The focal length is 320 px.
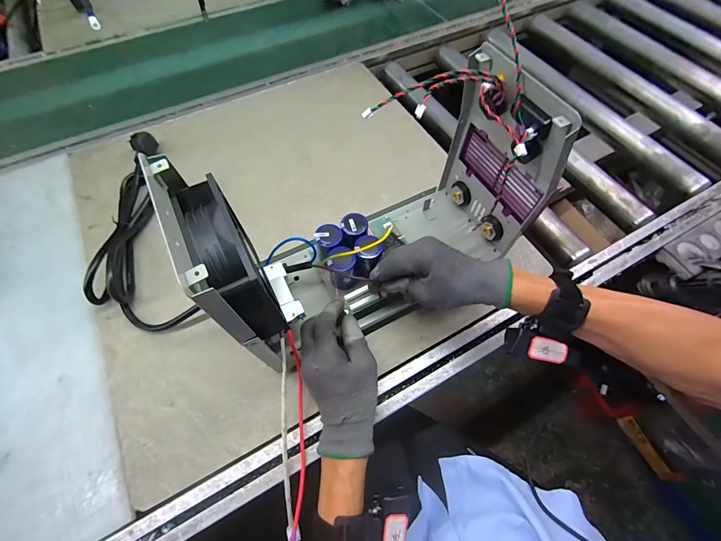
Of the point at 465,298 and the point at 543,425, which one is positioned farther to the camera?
the point at 543,425

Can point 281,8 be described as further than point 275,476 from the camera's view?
Yes

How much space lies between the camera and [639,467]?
998 millimetres

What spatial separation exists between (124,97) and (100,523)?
2.416 feet

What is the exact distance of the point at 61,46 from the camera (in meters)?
0.741

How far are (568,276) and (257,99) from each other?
2.095 feet

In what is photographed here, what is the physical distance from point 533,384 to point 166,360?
1144 mm

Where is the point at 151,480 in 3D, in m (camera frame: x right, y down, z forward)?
(-0.230, 0.232, 0.354)

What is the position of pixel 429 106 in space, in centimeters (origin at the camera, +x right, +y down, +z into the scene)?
(14.4, -34.2, 66.8)

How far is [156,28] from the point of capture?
0.788 metres

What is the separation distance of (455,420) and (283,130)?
0.988 meters

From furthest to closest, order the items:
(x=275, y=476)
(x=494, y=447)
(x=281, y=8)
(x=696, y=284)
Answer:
(x=494, y=447) → (x=281, y=8) → (x=696, y=284) → (x=275, y=476)

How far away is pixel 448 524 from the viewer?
39.4cm

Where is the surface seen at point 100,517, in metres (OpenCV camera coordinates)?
(-0.274, 0.261, 0.339)

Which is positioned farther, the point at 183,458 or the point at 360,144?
the point at 360,144

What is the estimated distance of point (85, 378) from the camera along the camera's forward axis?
408 millimetres

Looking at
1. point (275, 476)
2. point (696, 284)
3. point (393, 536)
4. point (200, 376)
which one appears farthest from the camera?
point (696, 284)

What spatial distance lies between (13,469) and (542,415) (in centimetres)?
126.8

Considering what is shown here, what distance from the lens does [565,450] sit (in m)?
1.038

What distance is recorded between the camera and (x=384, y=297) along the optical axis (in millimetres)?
407

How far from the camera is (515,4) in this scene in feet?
2.721

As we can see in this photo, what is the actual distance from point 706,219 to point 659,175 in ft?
0.496

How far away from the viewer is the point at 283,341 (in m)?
0.367
